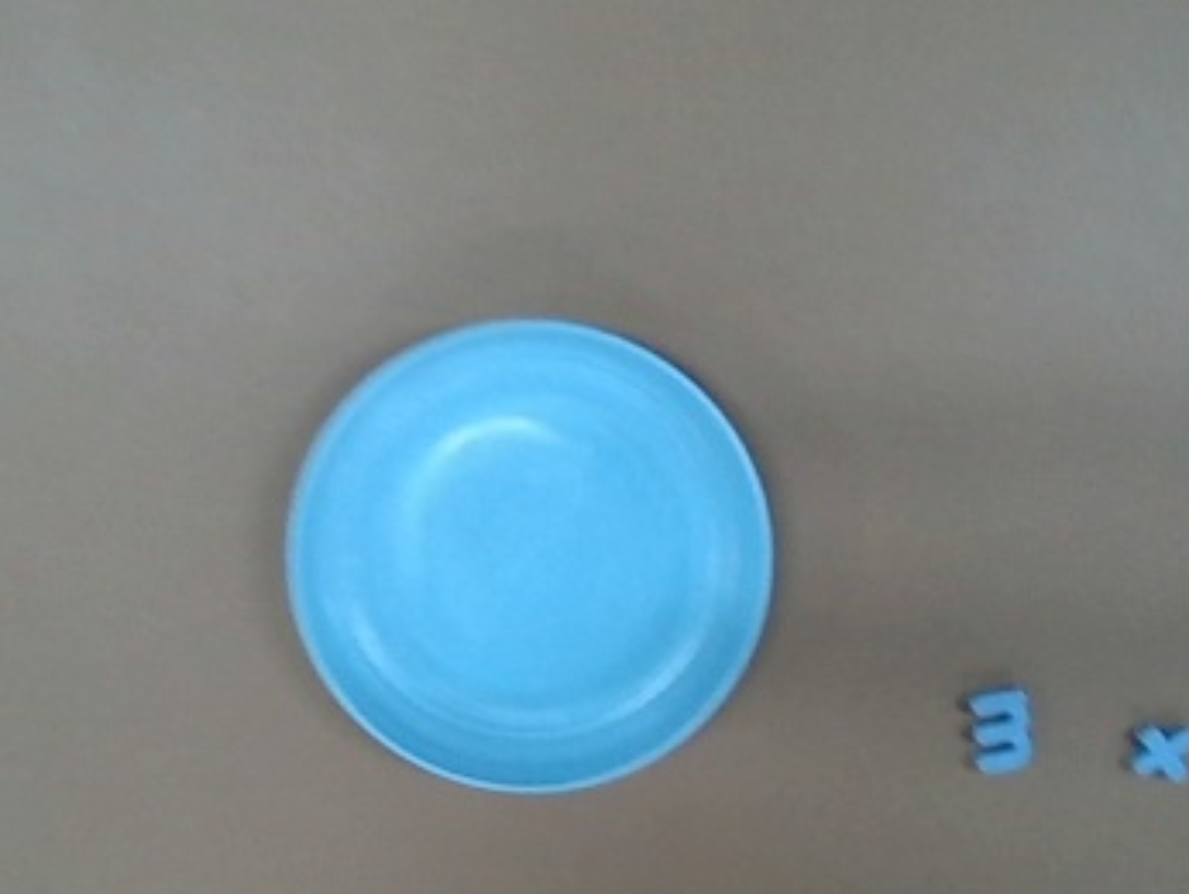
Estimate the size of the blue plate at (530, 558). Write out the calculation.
Physical size ~ 20.2 cm
Edge pixels: (286, 557), (774, 557)
Apparent size = 774 - 286 = 488 px
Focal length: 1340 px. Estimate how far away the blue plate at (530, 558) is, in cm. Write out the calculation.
Depth = focal length * physical size / apparent size = 1340 * 20.2 / 488 = 55.5 cm
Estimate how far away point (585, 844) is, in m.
0.605
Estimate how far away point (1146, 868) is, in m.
0.614
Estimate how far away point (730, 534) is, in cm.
56.3
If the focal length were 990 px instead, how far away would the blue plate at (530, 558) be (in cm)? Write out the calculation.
Depth = focal length * physical size / apparent size = 990 * 20.2 / 488 = 41.0 cm
